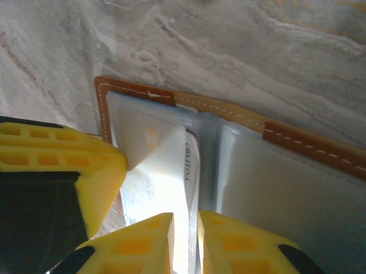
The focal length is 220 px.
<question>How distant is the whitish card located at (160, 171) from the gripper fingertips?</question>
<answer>28 millimetres from the fingertips.</answer>
